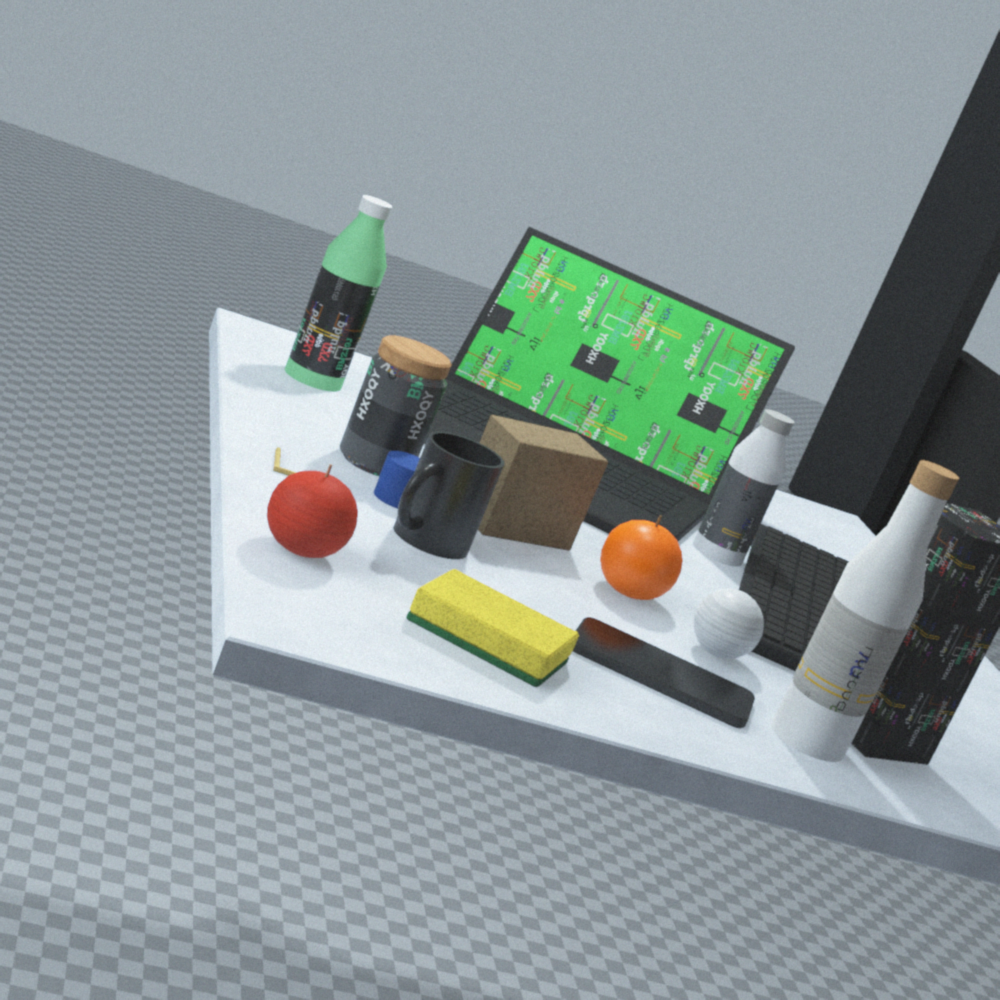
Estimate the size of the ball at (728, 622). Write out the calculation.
Actual size ≈ 5.5 cm
Opposite edges: (728, 589), (728, 658)
Size in pixels = 658 − 589 = 69 px
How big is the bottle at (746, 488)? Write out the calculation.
Actual size ≈ 15.4 cm
Opposite edges: (714, 560), (780, 413)
Size in pixels = √((780 − 714)² + (560 − 413)²) = 161 px
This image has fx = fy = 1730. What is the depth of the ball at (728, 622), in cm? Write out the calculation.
Distance from the camera = focal length × actual size / size in pixels = 1730 × 5.5 / 69 = 137.9 cm
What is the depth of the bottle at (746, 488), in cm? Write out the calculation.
Distance from the camera = focal length × actual size / size in pixels = 1730 × 15.4 / 161 = 165.5 cm
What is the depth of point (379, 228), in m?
1.659
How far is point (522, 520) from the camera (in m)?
1.484
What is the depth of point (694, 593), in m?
1.544
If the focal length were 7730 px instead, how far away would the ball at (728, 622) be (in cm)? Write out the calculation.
Distance from the camera = focal length × actual size / size in pixels = 7730 × 5.5 / 69 = 616.2 cm
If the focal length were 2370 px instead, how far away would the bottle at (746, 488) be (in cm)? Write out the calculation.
Distance from the camera = focal length × actual size / size in pixels = 2370 × 15.4 / 161 = 226.7 cm
